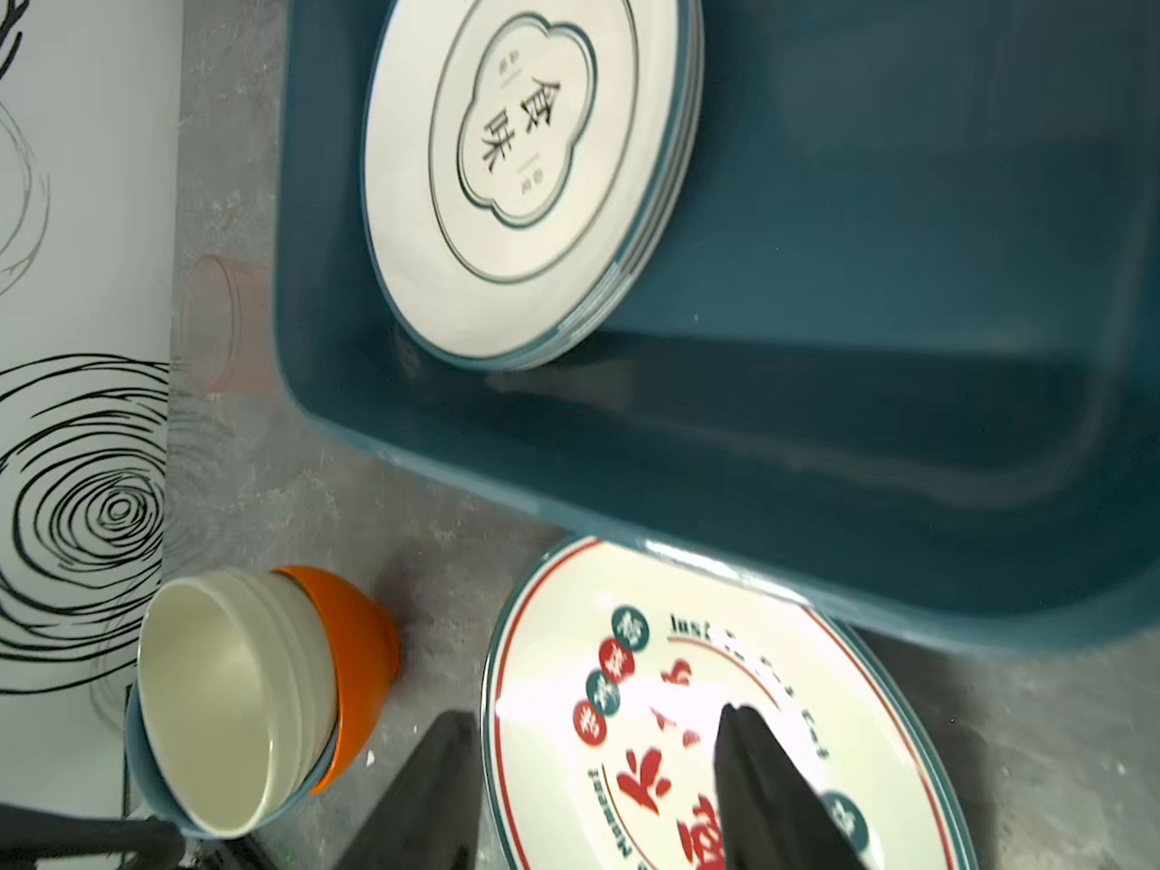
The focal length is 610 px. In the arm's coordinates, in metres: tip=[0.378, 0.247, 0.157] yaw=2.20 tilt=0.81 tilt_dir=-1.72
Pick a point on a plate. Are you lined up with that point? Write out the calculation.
Plate: pixel (627, 640)
Where the gripper would land if lowered straight down: (834, 571)
Gap right in the picture ≈ -0.085 m
Gap up in the picture ≈ -0.037 m
Picture right, in the arm's axes = (cos(yaw), sin(yaw)) = (cos(2.20), sin(2.20)) = (-0.589, 0.808)
Picture up, in the arm's axes = (-sin(yaw), cos(yaw)) = (-0.808, -0.589)
Move = gap right · picture right + gap up · picture up = -0.085 · (-0.589, 0.808) + (-0.037) · (-0.808, -0.589) = (0.080, -0.047) m
Target = tip + move = (0.378, 0.247) + (0.080, -0.047) = (0.458, 0.200) m
Length of the move = √(0.080² + (-0.047)²) = 0.093 m
Lined up (within 0.02 m)? 0.093 ≥ 0.02, so no
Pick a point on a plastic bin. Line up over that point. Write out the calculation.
Plastic bin: pixel (945, 386)
Where the gripper would land if lowered straight down: (834, 571)
Gap right in the picture ≈ 0.036 m
Gap up in the picture ≈ 0.058 m
Picture right, in the arm's axes = (cos(yaw), sin(yaw)) = (cos(2.20), sin(2.20)) = (-0.589, 0.808)
Picture up, in the arm's axes = (-sin(yaw), cos(yaw)) = (-0.808, -0.589)
Move = gap right · picture right + gap up · picture up = 0.036 · (-0.589, 0.808) + 0.058 · (-0.808, -0.589) = (-0.068, -0.005) m
Target = tip + move = (0.378, 0.247) + (-0.068, -0.005) = (0.310, 0.242) m
Length of the move = √((-0.068)² + (-0.005)²) = 0.068 m
Lined up before the move (within 0.02 m)? 0.068 ≥ 0.02, so no
